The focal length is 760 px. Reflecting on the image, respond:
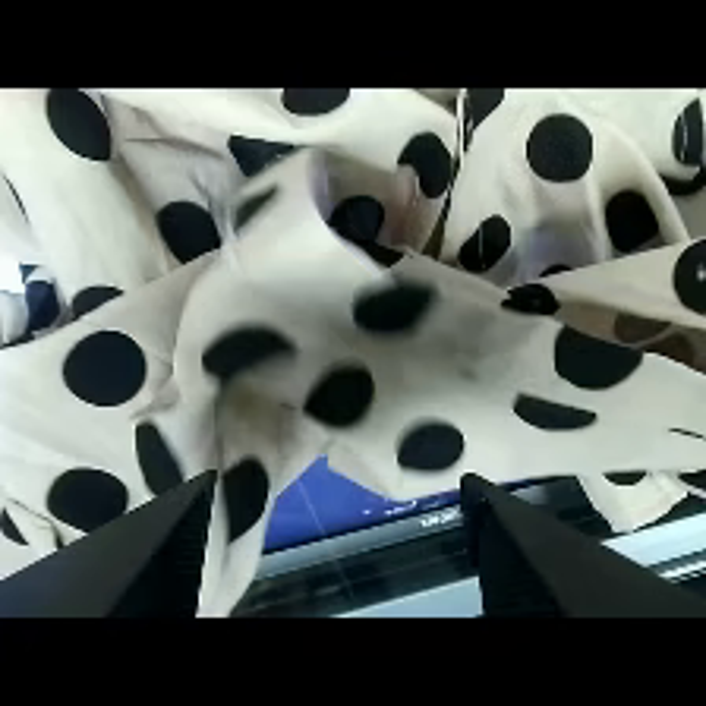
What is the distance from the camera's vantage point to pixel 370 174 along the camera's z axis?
0.276m

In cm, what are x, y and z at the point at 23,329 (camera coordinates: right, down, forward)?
(-11.3, -1.4, 27.9)

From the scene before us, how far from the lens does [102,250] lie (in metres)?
0.253

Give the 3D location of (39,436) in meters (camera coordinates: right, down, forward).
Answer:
(-0.098, 0.024, 0.255)

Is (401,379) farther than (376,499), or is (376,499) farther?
(376,499)

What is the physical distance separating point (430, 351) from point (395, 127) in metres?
0.086

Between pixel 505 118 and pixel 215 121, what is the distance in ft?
0.363

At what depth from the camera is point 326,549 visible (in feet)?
1.211

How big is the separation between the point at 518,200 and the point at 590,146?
35 millimetres

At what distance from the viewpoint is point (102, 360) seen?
0.826ft

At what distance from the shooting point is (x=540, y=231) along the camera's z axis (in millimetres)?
306

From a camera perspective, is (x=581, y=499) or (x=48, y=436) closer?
(x=48, y=436)

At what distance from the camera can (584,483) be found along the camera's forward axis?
0.378 metres

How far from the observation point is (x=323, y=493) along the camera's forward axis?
1.180ft

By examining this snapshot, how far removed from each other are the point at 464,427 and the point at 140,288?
0.117 meters

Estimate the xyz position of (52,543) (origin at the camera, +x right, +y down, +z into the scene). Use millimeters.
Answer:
(-100, 64, 271)

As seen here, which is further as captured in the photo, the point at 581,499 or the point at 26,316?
the point at 581,499

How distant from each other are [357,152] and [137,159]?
0.077 metres

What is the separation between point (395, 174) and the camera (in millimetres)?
278

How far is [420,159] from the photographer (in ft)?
0.914

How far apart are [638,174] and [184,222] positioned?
180mm
